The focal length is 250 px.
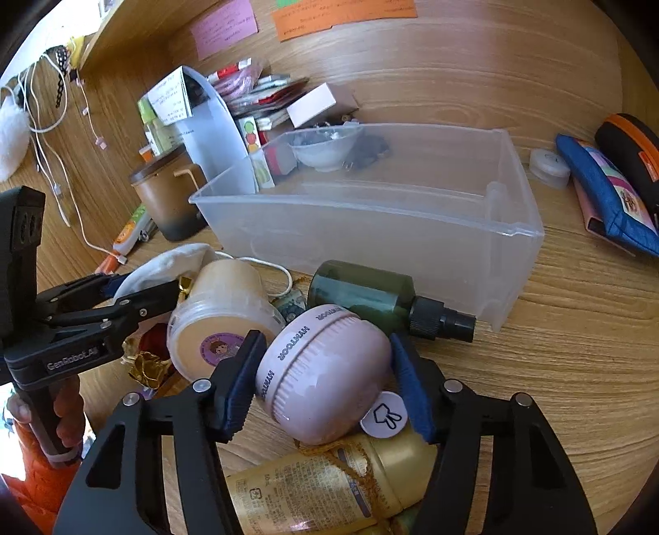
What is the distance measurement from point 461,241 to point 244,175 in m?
0.227

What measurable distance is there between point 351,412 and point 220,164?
37.9 centimetres

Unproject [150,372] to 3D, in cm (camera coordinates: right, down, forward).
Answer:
(-12.3, 7.0, 13.9)

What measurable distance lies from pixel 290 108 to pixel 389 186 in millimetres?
175

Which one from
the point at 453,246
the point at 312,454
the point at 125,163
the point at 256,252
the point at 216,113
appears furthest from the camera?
the point at 125,163

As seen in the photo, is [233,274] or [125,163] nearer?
[233,274]

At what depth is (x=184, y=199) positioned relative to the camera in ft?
0.909

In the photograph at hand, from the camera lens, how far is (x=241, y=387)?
79mm

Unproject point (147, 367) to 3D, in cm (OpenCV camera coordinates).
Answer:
(-12.5, 6.6, 13.9)

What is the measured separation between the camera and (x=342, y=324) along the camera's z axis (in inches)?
3.82

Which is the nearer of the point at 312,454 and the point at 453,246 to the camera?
the point at 312,454

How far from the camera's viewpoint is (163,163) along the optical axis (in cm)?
23.6

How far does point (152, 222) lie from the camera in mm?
357

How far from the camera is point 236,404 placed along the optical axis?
71 mm

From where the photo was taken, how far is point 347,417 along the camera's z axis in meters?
0.087

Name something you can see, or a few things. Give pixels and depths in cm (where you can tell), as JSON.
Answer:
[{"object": "clear bin", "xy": [412, 231]}, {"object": "pink round case", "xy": [325, 375], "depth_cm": 8.3}]

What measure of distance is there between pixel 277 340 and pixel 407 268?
3.50 inches

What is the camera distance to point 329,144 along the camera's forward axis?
27.7 cm
